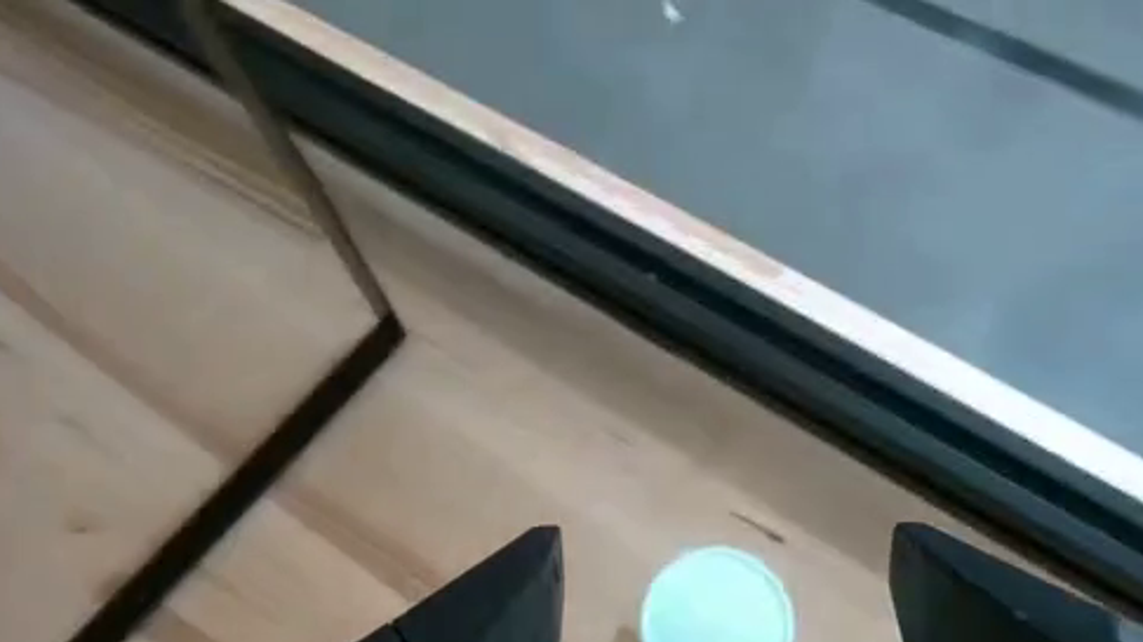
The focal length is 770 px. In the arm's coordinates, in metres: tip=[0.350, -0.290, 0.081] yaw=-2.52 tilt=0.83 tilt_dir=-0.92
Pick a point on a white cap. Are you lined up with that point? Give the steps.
White cap: pixel (716, 607)
Going straight down, the gripper lands at: (732, 592)
Gap right in the image: about -0.003 m
Gap up in the image: about -0.003 m
Image right, in the arm's axes = (cos(yaw), sin(yaw)) = (cos(-2.52), sin(-2.52)) = (-0.813, -0.582)
Image up, in the arm's axes = (-sin(yaw), cos(yaw)) = (0.582, -0.813)
Move = gap right * image right + gap up * image up = -0.003 * (-0.813, -0.582) + (-0.003) * (0.582, -0.813) = (0.001, 0.004) m
Goal = tip + move = (0.350, -0.290) + (0.001, 0.004) = (0.351, -0.286) m
Distance to move = sqrt(0.001^2 + 0.004^2) = 0.004 m
Lined up (within 0.02 m)? 0.004 < 0.02, so yes
